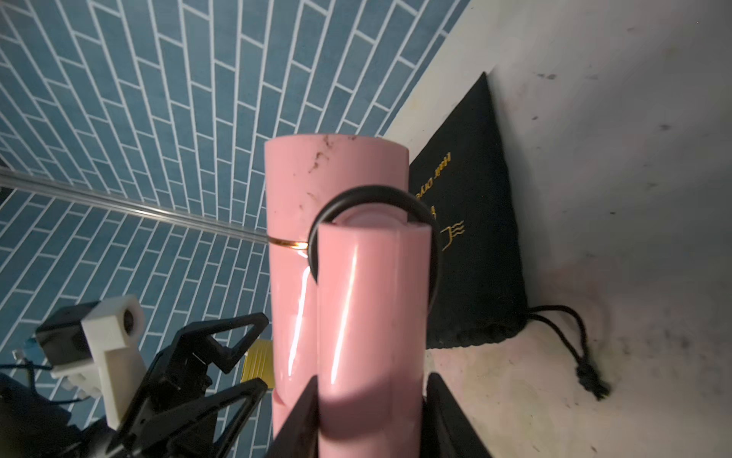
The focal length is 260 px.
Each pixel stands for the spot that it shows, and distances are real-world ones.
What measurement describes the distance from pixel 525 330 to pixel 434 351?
107mm

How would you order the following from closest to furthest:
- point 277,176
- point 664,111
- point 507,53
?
1. point 277,176
2. point 664,111
3. point 507,53

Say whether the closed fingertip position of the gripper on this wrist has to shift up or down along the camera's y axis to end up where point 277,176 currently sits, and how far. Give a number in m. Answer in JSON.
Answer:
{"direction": "up", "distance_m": 0.070}

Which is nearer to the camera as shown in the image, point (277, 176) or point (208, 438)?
point (277, 176)

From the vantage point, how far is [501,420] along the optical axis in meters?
0.195

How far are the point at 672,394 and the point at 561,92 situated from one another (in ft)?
0.654

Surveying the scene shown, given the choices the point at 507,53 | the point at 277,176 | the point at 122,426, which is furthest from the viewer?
the point at 507,53

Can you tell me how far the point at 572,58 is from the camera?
0.207 m

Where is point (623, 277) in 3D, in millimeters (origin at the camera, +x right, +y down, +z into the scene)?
(148, 22, 149)

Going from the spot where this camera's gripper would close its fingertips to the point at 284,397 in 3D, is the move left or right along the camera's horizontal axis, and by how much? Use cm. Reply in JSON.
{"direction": "left", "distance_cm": 3.2}

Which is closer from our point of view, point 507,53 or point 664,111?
point 664,111

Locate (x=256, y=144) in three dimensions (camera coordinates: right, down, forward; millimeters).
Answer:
(-265, -203, 603)

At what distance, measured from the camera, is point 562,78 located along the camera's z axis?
21.1cm

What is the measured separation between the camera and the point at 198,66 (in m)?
0.461

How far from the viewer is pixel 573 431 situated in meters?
0.154

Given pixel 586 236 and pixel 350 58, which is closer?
pixel 586 236

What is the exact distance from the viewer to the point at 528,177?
218mm

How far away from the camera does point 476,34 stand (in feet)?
1.085

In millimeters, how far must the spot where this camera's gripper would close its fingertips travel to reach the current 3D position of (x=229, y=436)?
177

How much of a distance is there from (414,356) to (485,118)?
0.845ft

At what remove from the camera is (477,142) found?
0.263 meters

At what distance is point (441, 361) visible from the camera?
264 millimetres

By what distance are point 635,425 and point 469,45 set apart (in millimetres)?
388

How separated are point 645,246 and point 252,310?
35.24 inches

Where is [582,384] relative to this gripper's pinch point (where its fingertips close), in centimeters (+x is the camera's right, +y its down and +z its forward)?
(12.7, 3.1, 5.9)

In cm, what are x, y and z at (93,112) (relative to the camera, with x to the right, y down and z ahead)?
(-58.0, -24.4, 53.9)

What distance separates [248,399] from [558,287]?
0.246 meters
